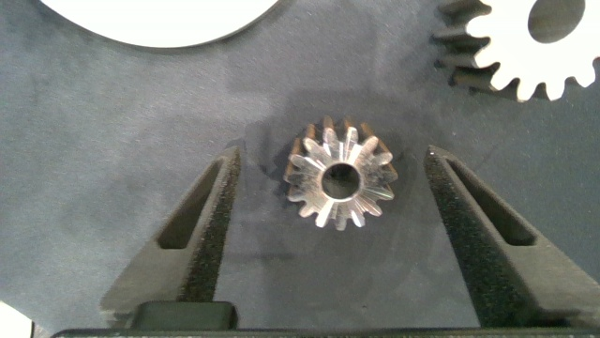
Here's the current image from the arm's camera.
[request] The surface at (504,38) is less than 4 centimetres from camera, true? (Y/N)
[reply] N
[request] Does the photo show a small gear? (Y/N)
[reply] Y
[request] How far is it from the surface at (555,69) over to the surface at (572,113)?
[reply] 4.6 centimetres
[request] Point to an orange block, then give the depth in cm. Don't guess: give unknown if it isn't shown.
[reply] unknown
